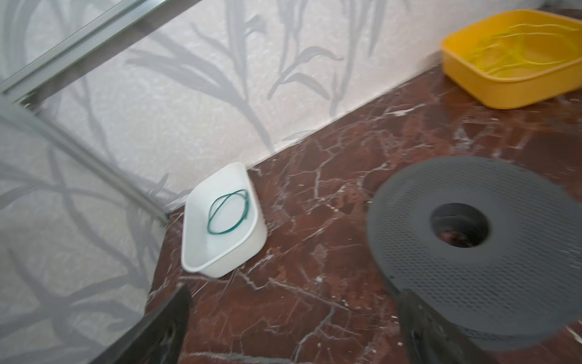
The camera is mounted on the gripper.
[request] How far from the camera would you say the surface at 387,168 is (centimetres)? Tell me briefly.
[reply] 41.4 centimetres from the camera.
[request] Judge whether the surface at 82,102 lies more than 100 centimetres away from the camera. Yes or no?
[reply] no
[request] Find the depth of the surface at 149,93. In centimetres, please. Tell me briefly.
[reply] About 49.5 centimetres from the camera.
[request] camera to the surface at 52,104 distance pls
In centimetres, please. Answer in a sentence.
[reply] It's roughly 46.4 centimetres from the lens.
